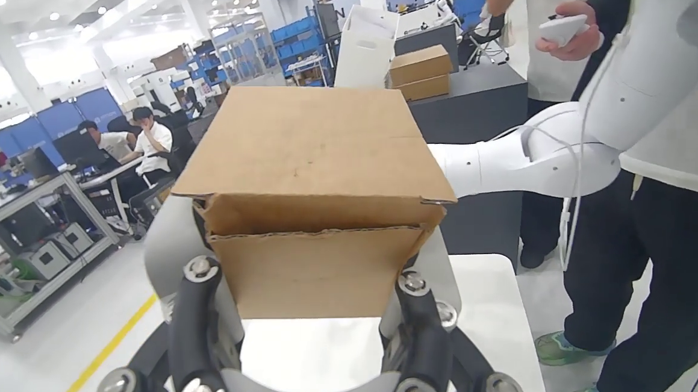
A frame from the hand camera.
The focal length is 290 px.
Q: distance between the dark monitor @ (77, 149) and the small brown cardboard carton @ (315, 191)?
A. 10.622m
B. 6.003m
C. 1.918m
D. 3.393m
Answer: D
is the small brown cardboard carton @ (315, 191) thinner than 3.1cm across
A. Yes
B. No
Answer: B
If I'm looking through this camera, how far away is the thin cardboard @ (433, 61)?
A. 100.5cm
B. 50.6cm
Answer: A
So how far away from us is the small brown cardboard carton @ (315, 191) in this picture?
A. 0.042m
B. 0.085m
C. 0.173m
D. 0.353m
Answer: B
